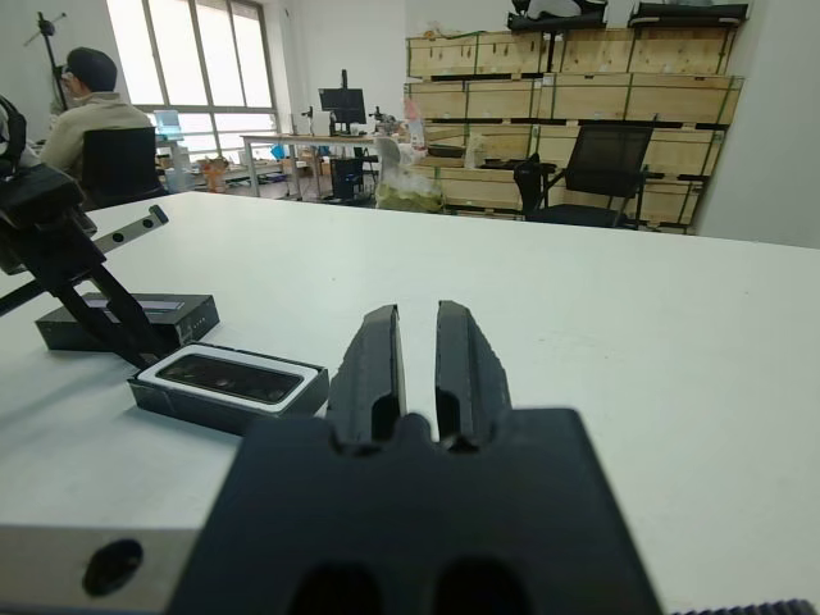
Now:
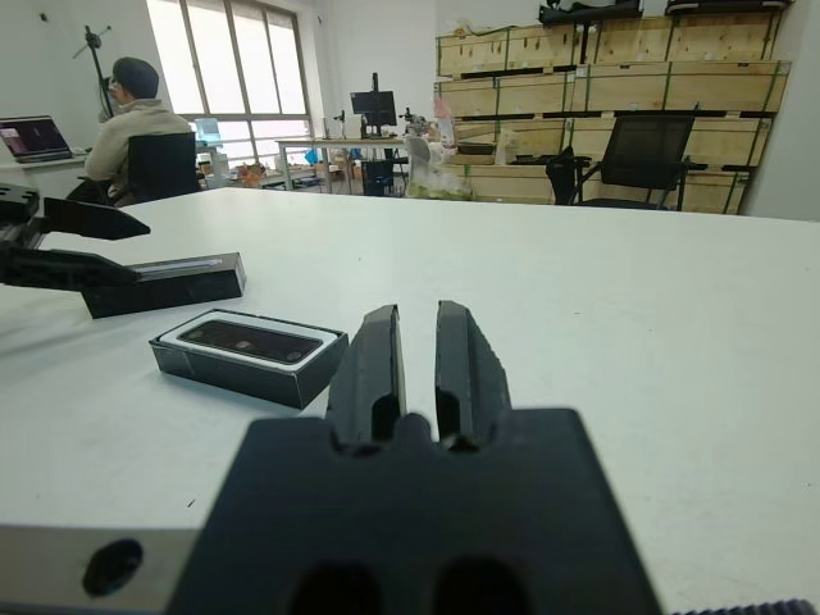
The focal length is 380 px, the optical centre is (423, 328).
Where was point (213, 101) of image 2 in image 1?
[173, 92]
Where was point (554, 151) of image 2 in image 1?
[521, 156]
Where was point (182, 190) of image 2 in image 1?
[143, 191]
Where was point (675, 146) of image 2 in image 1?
[635, 156]
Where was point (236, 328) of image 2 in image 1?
[215, 363]
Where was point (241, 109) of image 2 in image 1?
[203, 101]
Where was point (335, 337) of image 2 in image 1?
[315, 373]
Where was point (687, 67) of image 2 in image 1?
[647, 79]
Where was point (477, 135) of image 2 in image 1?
[446, 137]
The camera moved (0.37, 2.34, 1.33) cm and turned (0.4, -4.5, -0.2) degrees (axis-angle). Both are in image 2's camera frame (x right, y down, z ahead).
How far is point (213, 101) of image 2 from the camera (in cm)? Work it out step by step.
Same point in image 1: (173, 92)
Lens distortion: small
With the camera's turn undone = (173, 92) rotated by (-0.4, 4.5, 0.2) degrees = (215, 106)
Shift in y = 106 − 101 = 5 px, too small to triangulate
Depth ≈ 377.9 cm
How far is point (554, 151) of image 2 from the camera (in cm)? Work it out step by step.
Same point in image 1: (521, 156)
Lens distortion: small
With the camera's turn undone = (521, 156) rotated by (-0.4, 4.5, 0.2) degrees = (554, 156)
Shift in y = 156 − 151 = 5 px, too small to triangulate
Depth ≈ 246.8 cm
